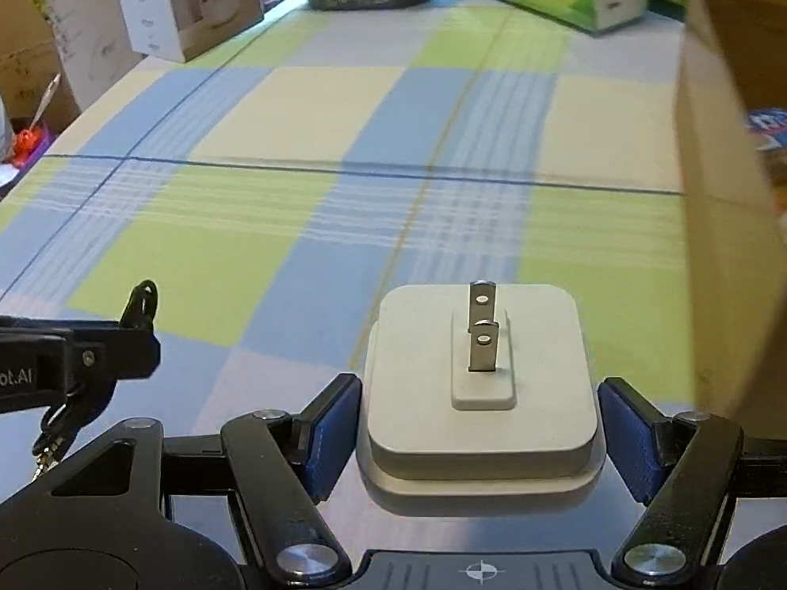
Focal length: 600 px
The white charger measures 51 millimetres across.
